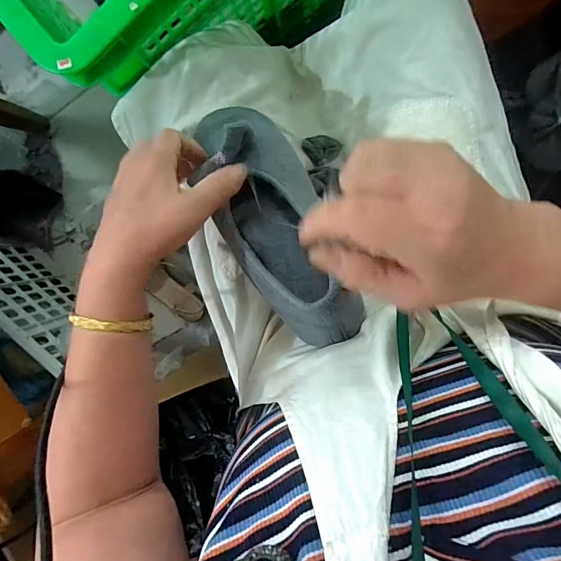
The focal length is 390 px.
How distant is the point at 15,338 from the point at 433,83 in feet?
2.35

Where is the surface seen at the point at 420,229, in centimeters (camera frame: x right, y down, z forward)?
(6.4, -2.3, 17.6)

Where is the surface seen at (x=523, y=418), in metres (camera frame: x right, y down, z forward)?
(0.115, 0.065, 0.183)

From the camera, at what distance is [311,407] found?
0.24 meters

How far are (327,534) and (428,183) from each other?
0.16m

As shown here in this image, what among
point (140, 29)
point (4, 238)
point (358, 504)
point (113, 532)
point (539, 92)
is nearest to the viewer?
point (358, 504)

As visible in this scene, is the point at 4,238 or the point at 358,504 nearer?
the point at 358,504

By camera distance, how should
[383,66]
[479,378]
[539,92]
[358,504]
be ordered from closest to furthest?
1. [358,504]
2. [479,378]
3. [383,66]
4. [539,92]

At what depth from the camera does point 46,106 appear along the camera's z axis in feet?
3.04

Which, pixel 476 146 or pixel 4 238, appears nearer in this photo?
pixel 476 146

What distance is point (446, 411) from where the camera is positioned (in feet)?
0.69

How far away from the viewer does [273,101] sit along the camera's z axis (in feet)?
1.38

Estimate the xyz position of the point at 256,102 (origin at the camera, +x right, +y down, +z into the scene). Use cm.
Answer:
(-2.5, -18.7, 40.7)

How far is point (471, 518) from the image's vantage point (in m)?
0.17

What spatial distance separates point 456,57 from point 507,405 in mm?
331

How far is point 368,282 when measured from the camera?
8.16 inches

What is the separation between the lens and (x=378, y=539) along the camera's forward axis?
0.502ft

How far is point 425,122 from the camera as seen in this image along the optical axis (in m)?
0.37

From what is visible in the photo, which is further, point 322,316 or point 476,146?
point 476,146

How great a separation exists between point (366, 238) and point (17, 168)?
836mm

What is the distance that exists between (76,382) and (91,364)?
16mm

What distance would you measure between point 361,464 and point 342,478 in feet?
0.04

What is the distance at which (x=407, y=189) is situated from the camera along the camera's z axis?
0.18 meters
